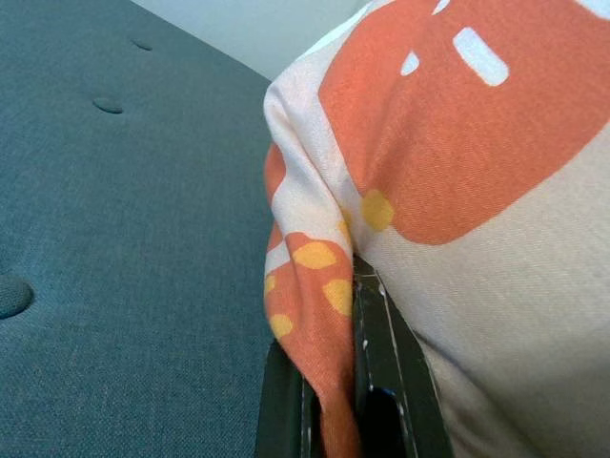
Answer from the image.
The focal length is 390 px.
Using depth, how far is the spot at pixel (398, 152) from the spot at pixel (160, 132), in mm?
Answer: 350 mm
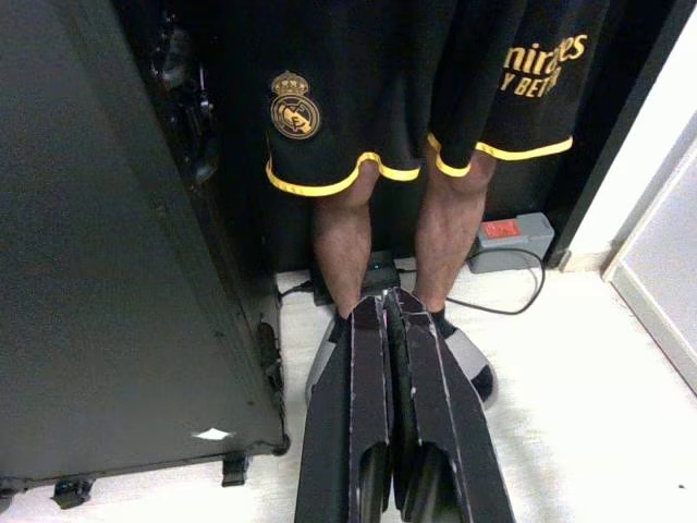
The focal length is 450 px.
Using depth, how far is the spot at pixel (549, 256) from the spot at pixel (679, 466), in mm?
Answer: 457 mm
